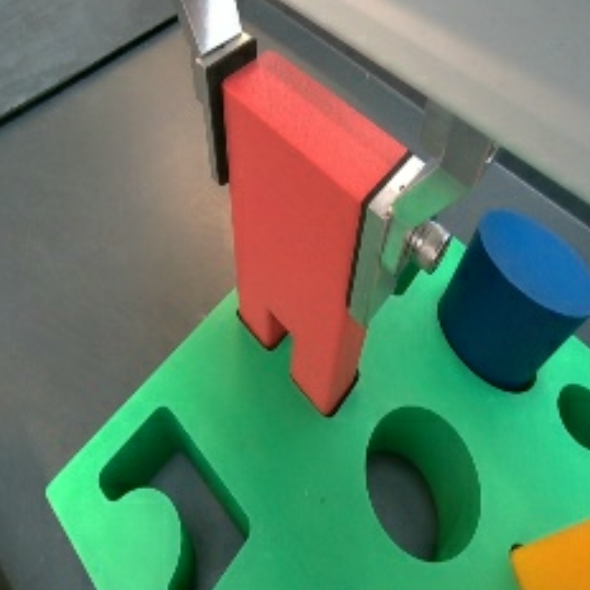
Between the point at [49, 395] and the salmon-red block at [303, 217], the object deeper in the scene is the point at [49, 395].
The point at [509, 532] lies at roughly eighteen centimetres from the camera.
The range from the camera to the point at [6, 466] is twenty-one centimetres.
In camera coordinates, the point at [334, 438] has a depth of nineteen centimetres.
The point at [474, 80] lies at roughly seven centimetres from the camera.
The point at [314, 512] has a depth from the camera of seventeen centimetres.
